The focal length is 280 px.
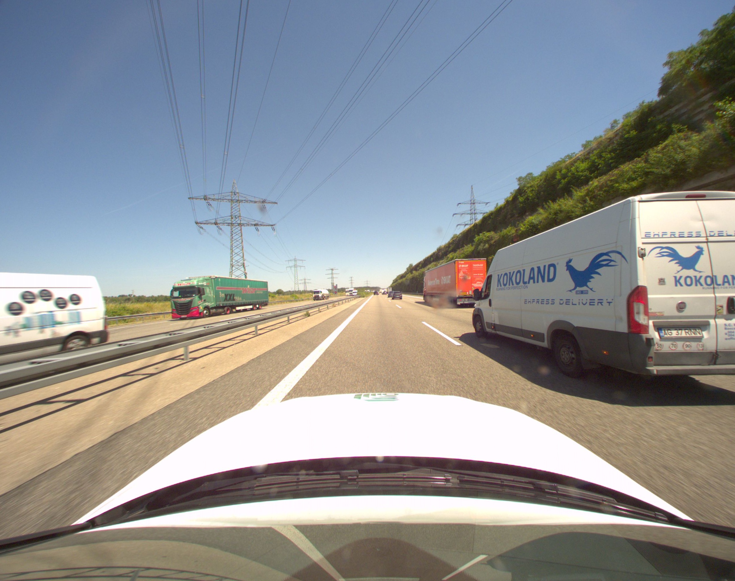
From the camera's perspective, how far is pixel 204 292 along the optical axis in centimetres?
2662

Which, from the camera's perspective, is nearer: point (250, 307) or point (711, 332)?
point (711, 332)

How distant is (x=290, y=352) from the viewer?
279 inches

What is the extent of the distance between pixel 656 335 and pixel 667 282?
0.61 m

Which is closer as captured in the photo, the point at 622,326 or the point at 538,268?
the point at 622,326

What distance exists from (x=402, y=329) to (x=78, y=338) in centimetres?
1008

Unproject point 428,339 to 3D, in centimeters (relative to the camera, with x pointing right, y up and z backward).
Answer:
(175, -157, -862)

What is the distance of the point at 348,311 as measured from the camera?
21635 millimetres

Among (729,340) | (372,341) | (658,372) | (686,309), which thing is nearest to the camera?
(729,340)

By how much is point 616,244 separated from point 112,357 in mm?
7773

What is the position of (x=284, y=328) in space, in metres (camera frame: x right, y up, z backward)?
(-3.84, -1.73, -11.99)

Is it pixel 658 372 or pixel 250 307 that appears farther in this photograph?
pixel 250 307

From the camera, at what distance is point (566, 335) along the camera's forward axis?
4.69m

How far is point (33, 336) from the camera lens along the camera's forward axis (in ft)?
22.5

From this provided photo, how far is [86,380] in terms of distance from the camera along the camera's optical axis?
5.24 metres

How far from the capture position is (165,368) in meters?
6.00

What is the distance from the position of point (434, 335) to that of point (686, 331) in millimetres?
6536

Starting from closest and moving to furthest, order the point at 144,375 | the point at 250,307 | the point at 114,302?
the point at 144,375 → the point at 114,302 → the point at 250,307

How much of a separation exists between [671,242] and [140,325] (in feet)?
45.7

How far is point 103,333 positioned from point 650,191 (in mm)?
13274

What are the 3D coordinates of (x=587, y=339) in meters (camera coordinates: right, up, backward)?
(3.32, -0.77, -4.25)

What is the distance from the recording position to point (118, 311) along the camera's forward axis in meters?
9.20

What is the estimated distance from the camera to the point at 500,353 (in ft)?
21.1
